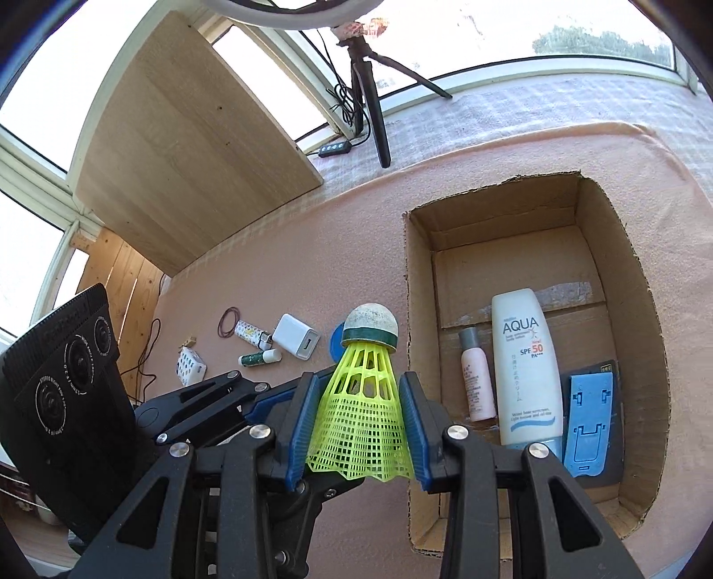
<question>Seen by the camera, which item is not farther left, the yellow shuttlecock or the white AQUA sunscreen tube?
A. the yellow shuttlecock B. the white AQUA sunscreen tube</question>
<answer>B</answer>
<question>If this picture were rotated 180 degrees, would the white AQUA sunscreen tube end up to the left or right of the yellow shuttlecock?
A. left B. right</question>
<answer>A</answer>
<question>If the white charger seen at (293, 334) were perfectly sharp in this shot, would any blur on the yellow shuttlecock come from it being behind the focus or in front of the focus?
A. in front of the focus B. behind the focus</question>
<answer>A</answer>
<question>If y grows downward from the top of the photo, does the yellow shuttlecock have a smaller y than the white charger?
A. yes B. no</question>
<answer>B</answer>
<question>Sorting objects by depth in ascending order, with depth measured from the camera, which comes first, the white AQUA sunscreen tube or the white charger?
A. the white AQUA sunscreen tube B. the white charger</question>
<answer>A</answer>
